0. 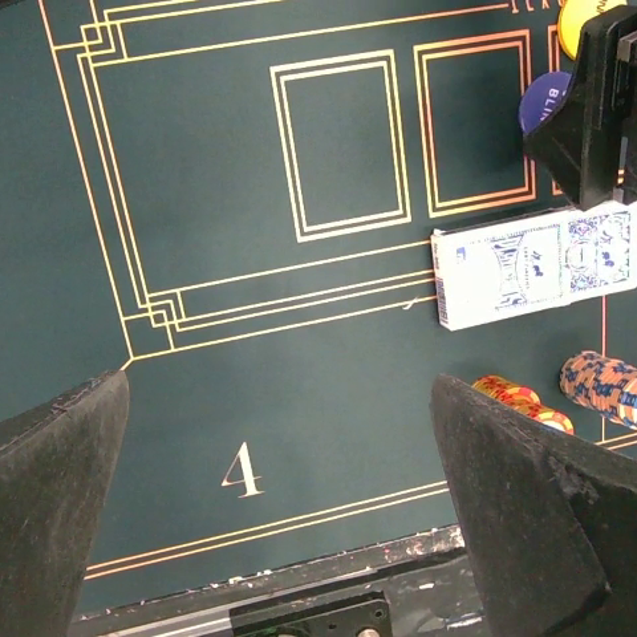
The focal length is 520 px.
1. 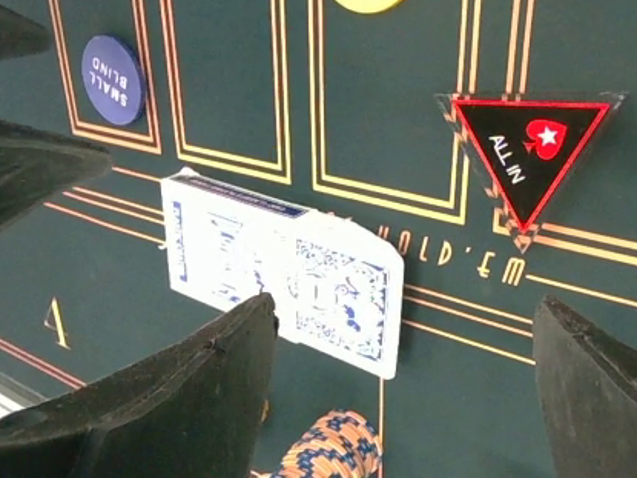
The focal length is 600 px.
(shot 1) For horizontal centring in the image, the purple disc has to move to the right.
